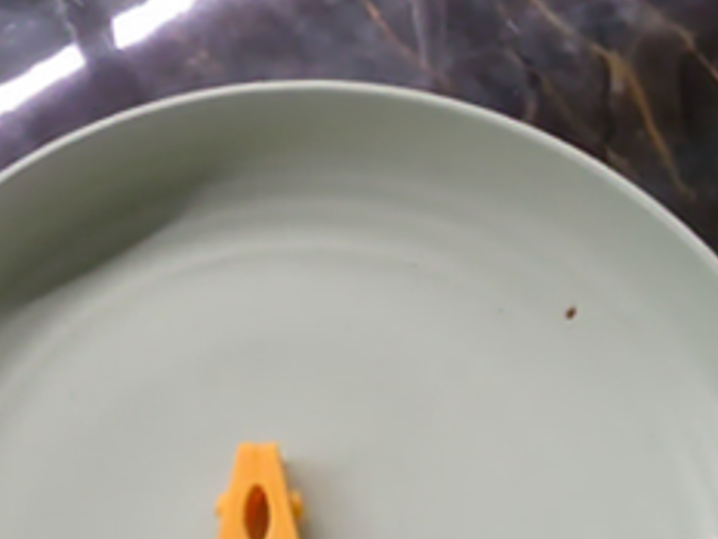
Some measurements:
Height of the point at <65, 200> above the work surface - 2 cm
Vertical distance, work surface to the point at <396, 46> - 0 cm
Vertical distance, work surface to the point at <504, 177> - 2 cm
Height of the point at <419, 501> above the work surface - 0 cm
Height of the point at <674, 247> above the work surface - 3 cm
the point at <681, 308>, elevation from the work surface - 2 cm
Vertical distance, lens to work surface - 27 cm
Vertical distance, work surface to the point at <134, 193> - 2 cm
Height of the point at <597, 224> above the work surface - 2 cm
